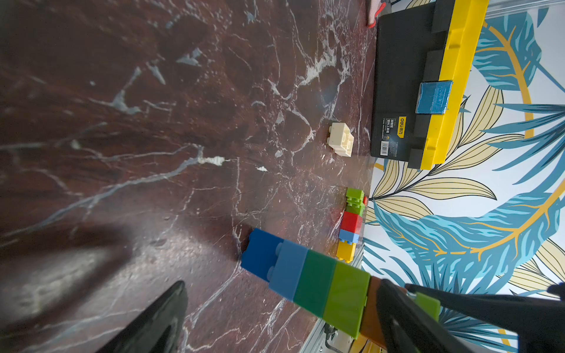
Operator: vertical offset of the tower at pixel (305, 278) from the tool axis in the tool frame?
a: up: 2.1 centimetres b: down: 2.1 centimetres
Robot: b
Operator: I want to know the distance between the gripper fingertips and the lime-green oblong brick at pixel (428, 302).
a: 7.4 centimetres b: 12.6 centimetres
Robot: a
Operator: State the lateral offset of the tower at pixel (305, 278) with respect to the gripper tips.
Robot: Right: 1.4 centimetres.
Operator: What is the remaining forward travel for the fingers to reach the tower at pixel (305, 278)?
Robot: 2.1 centimetres.
